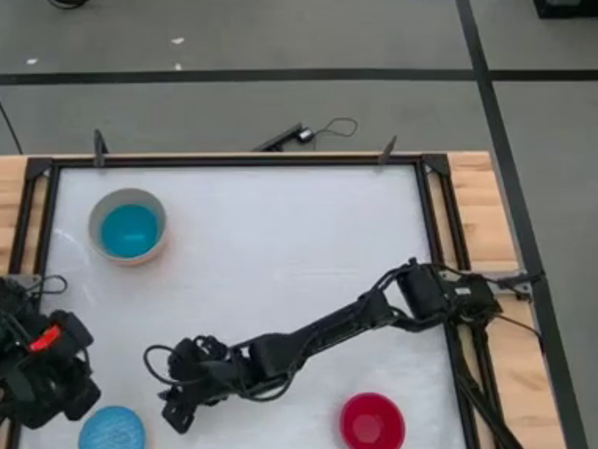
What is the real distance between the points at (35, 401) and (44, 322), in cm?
20.2
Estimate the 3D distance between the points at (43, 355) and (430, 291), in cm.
56.7
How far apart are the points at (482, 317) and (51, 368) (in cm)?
74.6
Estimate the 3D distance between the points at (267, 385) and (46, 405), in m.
0.31
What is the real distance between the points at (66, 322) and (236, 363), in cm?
26.9
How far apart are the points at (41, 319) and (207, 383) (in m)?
0.30
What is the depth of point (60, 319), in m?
0.79
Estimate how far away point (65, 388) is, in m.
0.76
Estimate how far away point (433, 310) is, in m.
0.71
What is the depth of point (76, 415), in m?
0.74
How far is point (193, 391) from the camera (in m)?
0.75
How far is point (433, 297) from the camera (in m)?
0.71
